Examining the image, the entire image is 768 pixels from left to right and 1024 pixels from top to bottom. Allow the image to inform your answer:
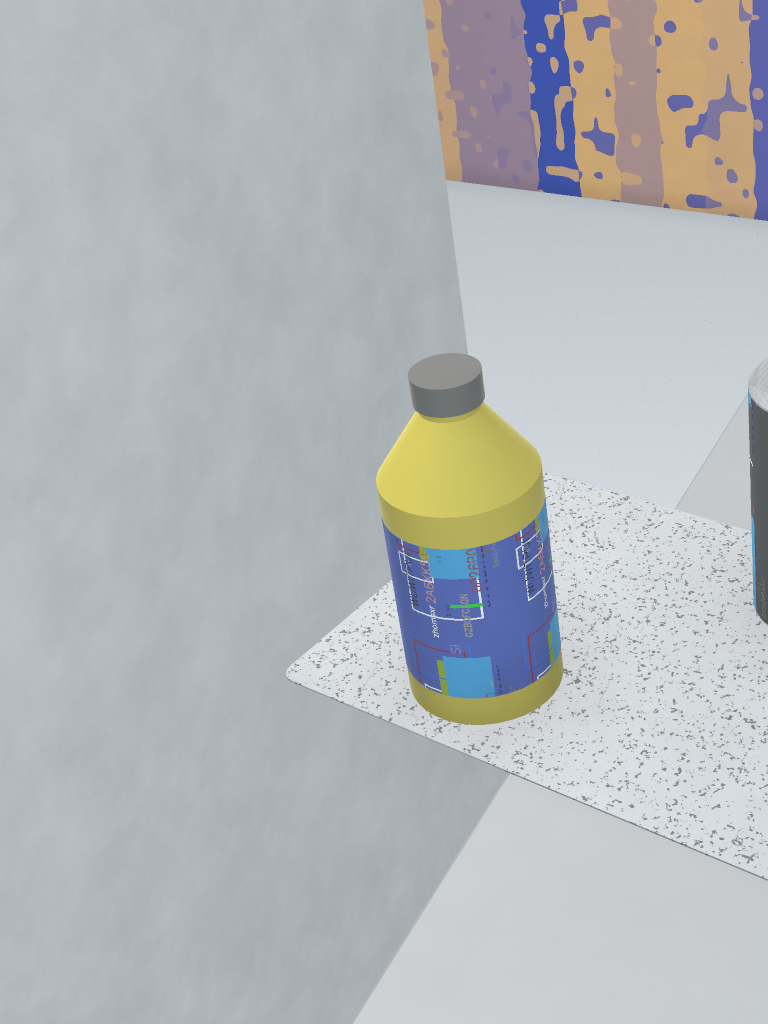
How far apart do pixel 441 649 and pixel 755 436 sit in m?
0.160

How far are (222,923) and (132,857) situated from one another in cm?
13.4

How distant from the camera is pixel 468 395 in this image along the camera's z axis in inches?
26.42

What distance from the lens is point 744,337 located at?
2.862 m

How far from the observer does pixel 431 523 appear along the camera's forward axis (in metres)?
0.680

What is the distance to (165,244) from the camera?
0.959 metres

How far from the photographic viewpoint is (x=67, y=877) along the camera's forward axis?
96.9cm

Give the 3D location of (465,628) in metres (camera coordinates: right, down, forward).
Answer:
(0.034, 0.049, 0.707)

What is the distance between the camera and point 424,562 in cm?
69.4

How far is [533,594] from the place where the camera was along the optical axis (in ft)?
2.329

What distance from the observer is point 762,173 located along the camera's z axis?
318.2 centimetres

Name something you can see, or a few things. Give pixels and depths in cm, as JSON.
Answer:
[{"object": "bottle", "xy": [469, 552], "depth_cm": 68.5}]

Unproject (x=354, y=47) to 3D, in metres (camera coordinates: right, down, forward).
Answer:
(-0.019, -0.306, 1.110)

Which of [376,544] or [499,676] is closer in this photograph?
[499,676]

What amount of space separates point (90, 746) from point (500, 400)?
1.893 m

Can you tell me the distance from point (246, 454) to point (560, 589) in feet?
1.049

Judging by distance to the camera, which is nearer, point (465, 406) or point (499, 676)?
point (465, 406)

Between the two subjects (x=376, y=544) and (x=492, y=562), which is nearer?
(x=492, y=562)
